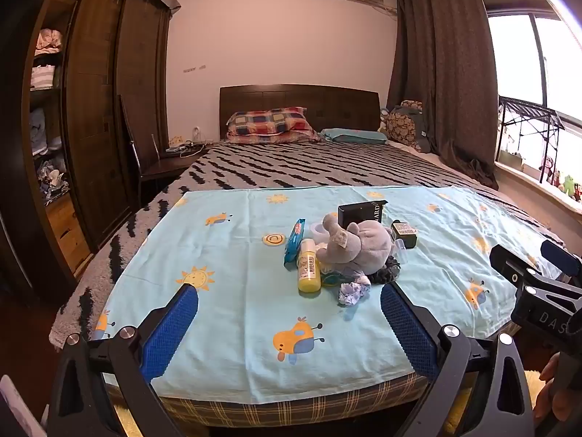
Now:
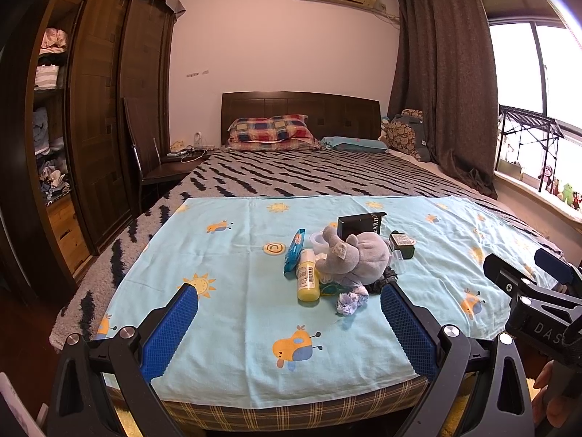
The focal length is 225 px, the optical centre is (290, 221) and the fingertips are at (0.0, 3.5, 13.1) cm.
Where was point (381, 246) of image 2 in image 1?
[383, 234]
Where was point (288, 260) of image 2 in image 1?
[288, 250]
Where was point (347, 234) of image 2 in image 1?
[348, 222]
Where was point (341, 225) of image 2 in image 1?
[342, 213]
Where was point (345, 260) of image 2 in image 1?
[346, 249]
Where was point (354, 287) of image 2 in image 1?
[356, 276]
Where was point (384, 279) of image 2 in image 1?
[386, 268]
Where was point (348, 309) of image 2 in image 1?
[350, 299]
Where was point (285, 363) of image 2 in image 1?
[286, 356]
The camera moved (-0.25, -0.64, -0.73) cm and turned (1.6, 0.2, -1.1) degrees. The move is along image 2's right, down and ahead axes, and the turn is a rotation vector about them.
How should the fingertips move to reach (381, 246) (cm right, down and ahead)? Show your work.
Match in image 1: (383, 234)
Lens distortion: small
Without the rotation = (383, 234) rotated by (-1.6, -0.2, 1.1) degrees = (382, 242)
Parallax in y = 242 - 246 = -4 px, too small to triangulate
Depth by eye ≈ 30.8 cm
Right of the camera ≈ 13.3 cm
Down from the camera ≈ 3.6 cm
From the fingertips = (right, down, depth) - fingertips = (13.3, 3.6, 30.8) - (0.0, 3.5, 13.1) = (13.3, 0.1, 17.7) cm
Would the fingertips close on that exact spot? no
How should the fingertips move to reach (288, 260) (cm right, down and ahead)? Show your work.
Match in image 1: (288, 250)
Lens distortion: small
Without the rotation = (288, 250) rotated by (-1.6, -0.2, 1.1) degrees = (287, 256)
Parallax in y = 256 - 260 = -4 px, too small to triangulate
Depth by eye ≈ 34.4 cm
Right of the camera = (x - centre x) · depth / focal length = (288 - 290) · 34.4 / 225 = -0.3 cm
Down from the camera = (y - centre y) · depth / focal length = (260 - 221) · 34.4 / 225 = 6.0 cm
From the fingertips = (right, down, depth) - fingertips = (-0.3, 6.0, 34.4) - (0.0, 3.5, 13.1) = (-0.3, 2.5, 21.3) cm
Would the fingertips close on that exact spot? no
